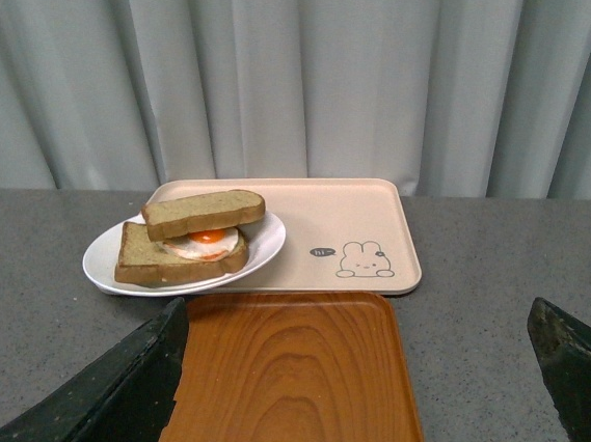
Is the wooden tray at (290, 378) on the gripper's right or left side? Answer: Left
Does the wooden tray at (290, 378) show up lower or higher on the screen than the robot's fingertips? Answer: Lower
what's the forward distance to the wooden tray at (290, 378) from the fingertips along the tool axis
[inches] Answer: Approx. 6.6 in
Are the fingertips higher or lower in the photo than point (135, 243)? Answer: Lower
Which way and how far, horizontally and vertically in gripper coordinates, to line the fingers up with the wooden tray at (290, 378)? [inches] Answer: Left 1.2 in and down 9.4 in
